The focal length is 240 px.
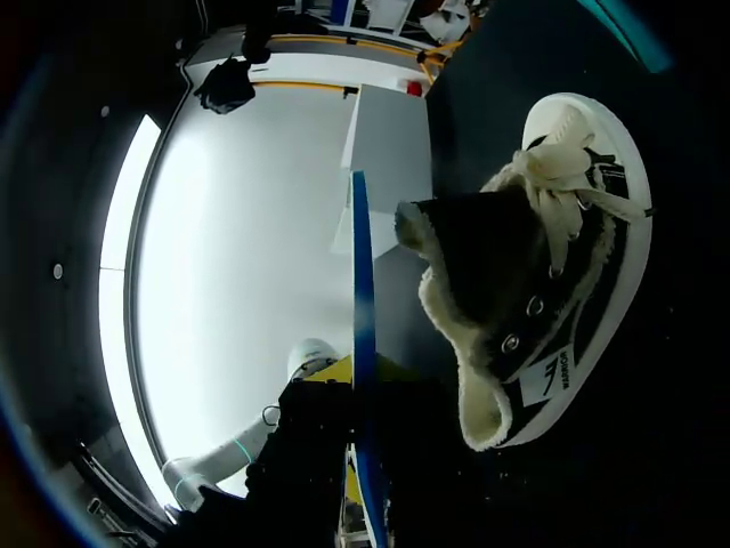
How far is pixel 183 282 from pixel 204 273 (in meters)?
0.218

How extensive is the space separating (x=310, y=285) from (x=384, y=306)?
1.096 meters

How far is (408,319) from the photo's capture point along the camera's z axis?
1.425 ft

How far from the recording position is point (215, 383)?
1.400 metres

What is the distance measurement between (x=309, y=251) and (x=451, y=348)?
1.437 metres

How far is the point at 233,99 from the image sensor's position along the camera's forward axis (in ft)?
3.175

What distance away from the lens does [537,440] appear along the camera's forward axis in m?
0.116

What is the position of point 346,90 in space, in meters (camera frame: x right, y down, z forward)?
(-0.106, -1.029, 1.101)

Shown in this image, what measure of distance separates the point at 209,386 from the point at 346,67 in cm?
281.6

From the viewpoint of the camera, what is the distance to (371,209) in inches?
13.91

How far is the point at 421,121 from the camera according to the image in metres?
0.394

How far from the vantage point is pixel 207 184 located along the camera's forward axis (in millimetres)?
1483

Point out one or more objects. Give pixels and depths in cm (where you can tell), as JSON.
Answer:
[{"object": "insole", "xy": [359, 319]}, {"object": "shoe", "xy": [537, 285], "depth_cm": 8.1}]

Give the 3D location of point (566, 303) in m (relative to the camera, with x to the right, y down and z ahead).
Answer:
(0.091, 0.015, 0.080)

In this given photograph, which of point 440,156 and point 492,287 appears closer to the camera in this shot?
point 492,287

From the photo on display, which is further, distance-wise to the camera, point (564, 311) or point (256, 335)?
point (256, 335)

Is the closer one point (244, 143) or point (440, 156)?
point (440, 156)

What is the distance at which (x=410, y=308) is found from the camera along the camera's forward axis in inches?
17.09
